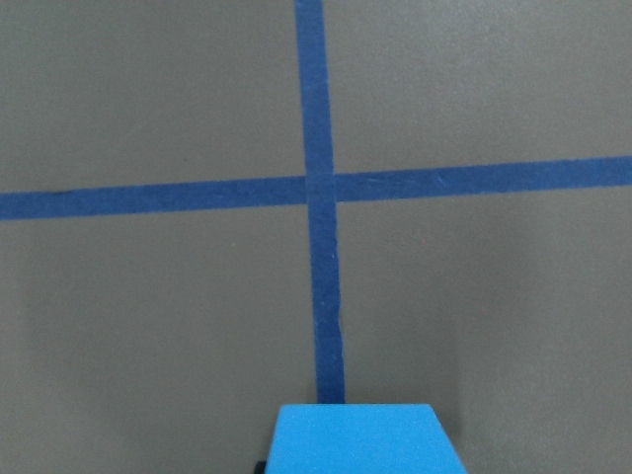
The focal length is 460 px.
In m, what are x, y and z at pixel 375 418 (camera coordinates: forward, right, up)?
(0.139, 0.018, -0.056)

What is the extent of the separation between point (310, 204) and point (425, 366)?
0.230ft

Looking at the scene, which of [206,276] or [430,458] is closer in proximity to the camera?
[430,458]

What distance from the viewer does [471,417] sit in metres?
0.160

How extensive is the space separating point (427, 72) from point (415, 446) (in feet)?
0.398

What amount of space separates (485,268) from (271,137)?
8.9 cm

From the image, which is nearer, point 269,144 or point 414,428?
point 414,428

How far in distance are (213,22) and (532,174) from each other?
126mm

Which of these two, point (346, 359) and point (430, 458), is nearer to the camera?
point (430, 458)

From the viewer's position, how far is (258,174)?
0.164m

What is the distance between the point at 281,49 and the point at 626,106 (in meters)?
0.122

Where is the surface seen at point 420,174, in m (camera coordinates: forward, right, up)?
(0.161, 0.037, 0.022)

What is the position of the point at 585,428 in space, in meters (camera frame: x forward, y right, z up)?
(0.158, 0.094, -0.067)

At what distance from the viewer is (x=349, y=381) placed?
16.2 centimetres

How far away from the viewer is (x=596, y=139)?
15.8 centimetres

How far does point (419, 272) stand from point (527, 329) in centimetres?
4.3

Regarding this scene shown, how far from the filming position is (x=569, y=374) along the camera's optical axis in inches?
6.23

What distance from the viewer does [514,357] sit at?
0.159 meters

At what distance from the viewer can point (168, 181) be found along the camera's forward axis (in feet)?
0.542

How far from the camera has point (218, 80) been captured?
0.164 m

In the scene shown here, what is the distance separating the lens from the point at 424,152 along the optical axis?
6.33 inches
